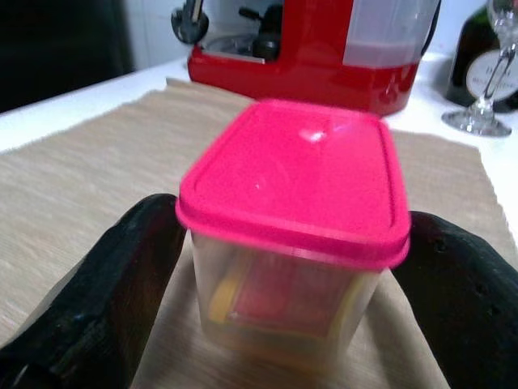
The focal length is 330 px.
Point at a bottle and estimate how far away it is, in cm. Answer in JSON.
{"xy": [479, 46], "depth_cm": 36.5}
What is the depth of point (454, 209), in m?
0.211
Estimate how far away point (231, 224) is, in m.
0.075
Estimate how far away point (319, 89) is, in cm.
34.0
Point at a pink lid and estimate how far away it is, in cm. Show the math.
Location: (301, 180)
Edges: (199, 160), (405, 199)
Span in pixels = √((405 - 199)² + (199 - 160)²) = 210 px
Actual span ≈ 5.8 cm
Distance = focal length · actual span / span in pixels = 330 · 5.8 / 210 = 9.1 cm
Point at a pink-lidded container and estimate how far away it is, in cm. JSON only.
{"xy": [292, 204], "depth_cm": 8.1}
